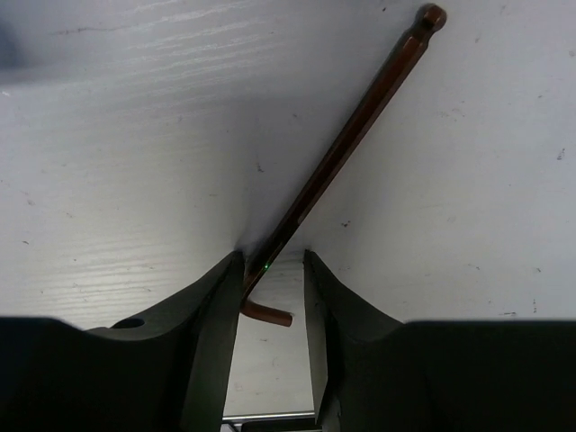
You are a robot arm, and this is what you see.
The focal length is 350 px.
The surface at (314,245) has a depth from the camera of 0.143 meters.
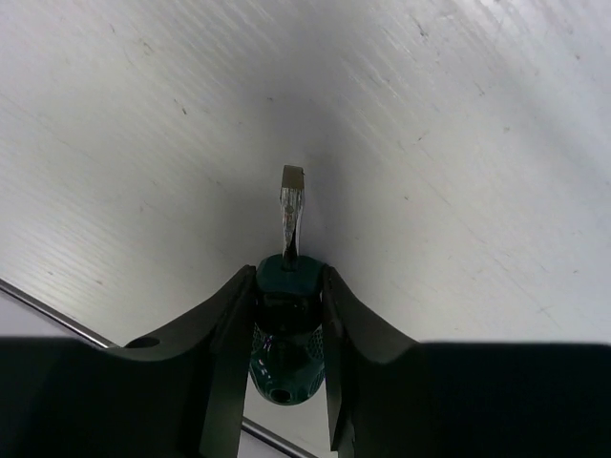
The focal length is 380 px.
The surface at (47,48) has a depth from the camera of 0.112 meters.
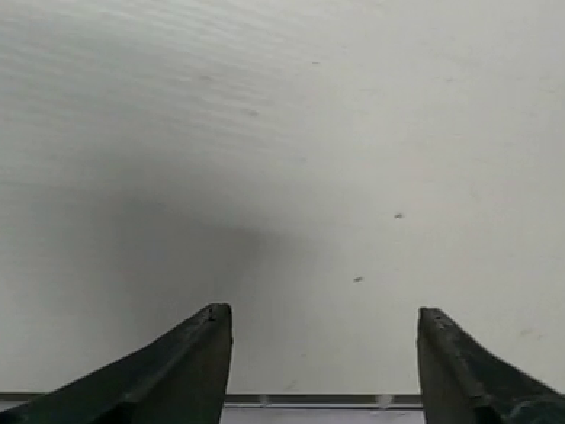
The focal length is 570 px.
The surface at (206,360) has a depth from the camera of 0.127 meters.
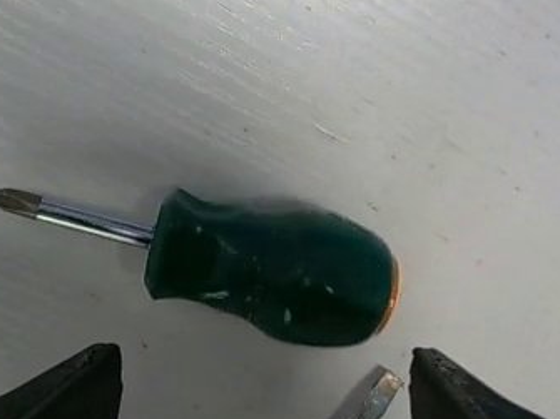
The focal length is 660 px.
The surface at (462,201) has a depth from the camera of 0.183 meters.
